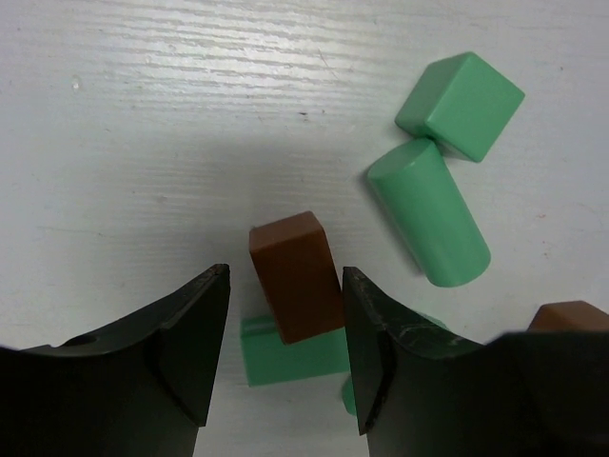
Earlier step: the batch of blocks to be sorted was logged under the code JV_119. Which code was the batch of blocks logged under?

Code JV_119

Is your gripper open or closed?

Your gripper is open, with its two fingers spread apart.

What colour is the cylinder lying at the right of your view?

The cylinder is green.

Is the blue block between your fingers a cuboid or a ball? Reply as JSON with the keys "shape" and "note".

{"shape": "cuboid", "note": "The block between the fingers is brown, not blue."}

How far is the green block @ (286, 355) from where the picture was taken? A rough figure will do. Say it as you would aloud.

seventeen centimetres

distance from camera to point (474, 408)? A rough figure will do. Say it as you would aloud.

four centimetres

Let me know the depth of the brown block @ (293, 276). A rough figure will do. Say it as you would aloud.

fourteen centimetres

